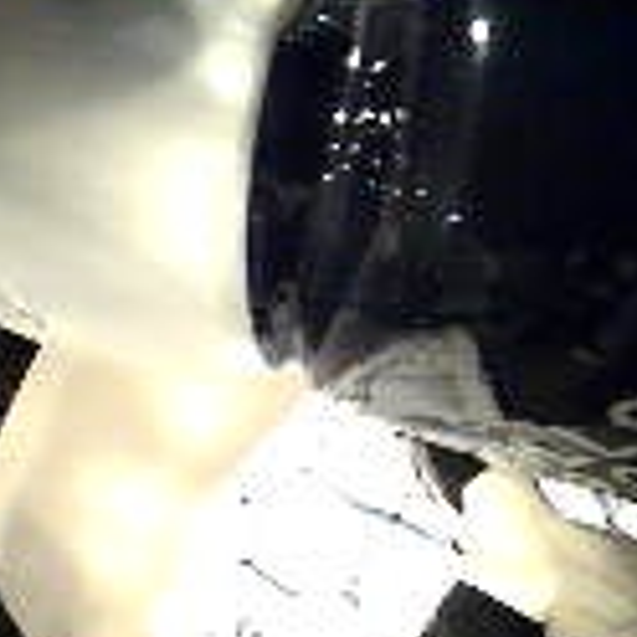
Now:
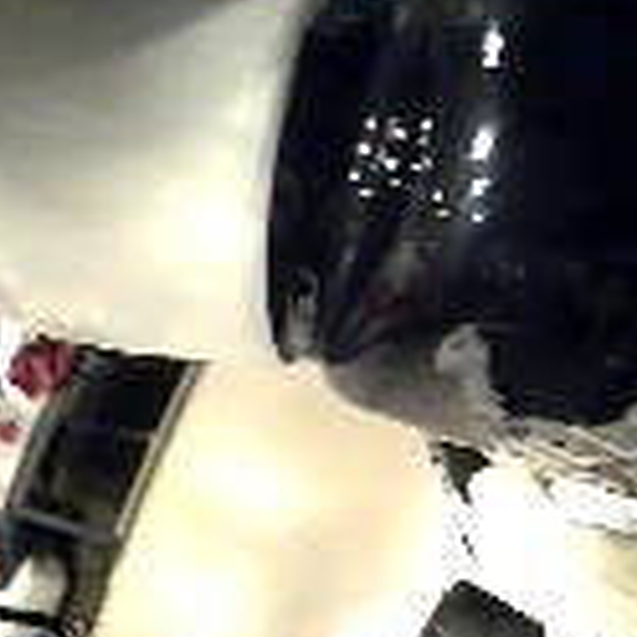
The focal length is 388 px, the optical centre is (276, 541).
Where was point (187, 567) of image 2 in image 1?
[53, 432]
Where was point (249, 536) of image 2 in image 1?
[106, 399]
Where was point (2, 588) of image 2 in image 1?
out of view
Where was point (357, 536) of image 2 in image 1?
[195, 396]
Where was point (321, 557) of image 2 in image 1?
[161, 416]
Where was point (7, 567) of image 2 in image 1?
out of view
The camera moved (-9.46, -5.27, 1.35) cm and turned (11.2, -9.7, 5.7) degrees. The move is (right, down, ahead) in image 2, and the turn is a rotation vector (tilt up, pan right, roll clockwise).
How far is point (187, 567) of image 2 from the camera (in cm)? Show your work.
In image 1: (53, 432)
Lens distortion: too large to triangulate
Estimated depth ~ 46.9 cm
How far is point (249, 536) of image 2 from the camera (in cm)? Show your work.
In image 1: (106, 399)
Lens distortion: too large to triangulate
Estimated depth ~ 42.1 cm
